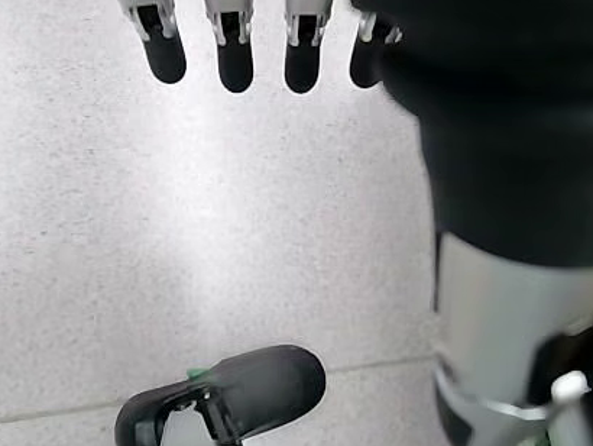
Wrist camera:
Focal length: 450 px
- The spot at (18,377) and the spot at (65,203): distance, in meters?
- 0.180 meters
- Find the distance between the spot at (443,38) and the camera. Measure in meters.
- 0.058 meters
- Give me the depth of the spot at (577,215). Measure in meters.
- 0.063 meters
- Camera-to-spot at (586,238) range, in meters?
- 0.065 meters
